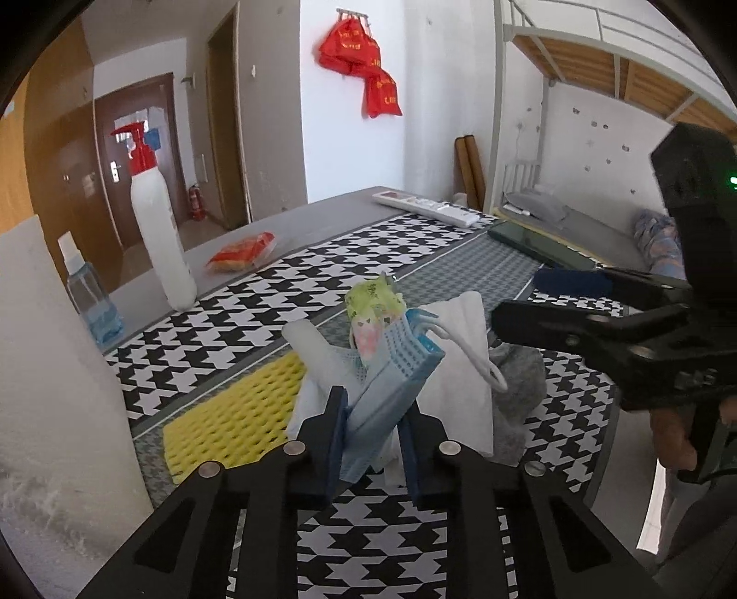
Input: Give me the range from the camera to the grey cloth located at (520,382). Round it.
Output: Looks like 0.14 metres.
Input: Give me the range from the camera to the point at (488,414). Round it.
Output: Looks like 0.12 metres.
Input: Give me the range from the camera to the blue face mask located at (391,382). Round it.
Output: Looks like 0.08 metres.
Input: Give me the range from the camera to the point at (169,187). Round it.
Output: Looks like 2.51 metres.
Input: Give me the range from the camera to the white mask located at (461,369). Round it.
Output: Looks like 0.14 metres.
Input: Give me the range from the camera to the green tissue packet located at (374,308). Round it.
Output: Looks like 0.18 metres.
